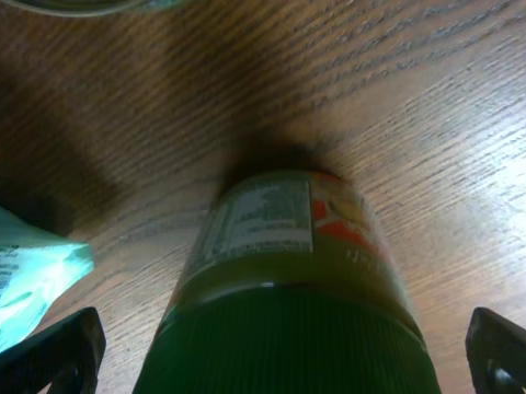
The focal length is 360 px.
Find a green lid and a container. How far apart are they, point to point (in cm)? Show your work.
Green lid: at (272, 339), depth ≈ 5.8 cm
Container: at (288, 321), depth ≈ 6.1 cm
Difference across the image ≈ 0.3 cm
Depth difference = 6.1 − 5.8 = 0.3 cm
Distance = √(difference across the image² + depth difference²) = √(0.3² + 0.3²) = 0.4 cm
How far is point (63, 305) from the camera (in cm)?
15.8
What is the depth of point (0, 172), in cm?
12.7
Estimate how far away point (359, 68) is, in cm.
10.7
